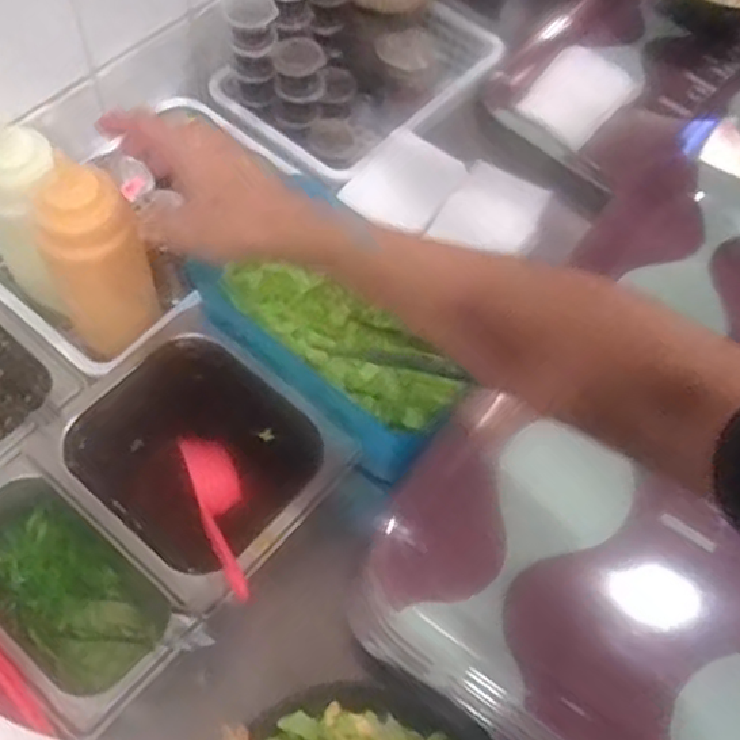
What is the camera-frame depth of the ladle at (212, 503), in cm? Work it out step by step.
Edge pixels: (193, 437), (244, 602)
Actual size parallel to the image plane ≈ 11.1 cm
Size in pixels = √((244 − 193)² + (602 − 437)²) = 173 px
Focal length ≈ 830 px
Depth = focal length × actual size / size in pixels = 830 × 11.1 / 173 = 53.3 cm
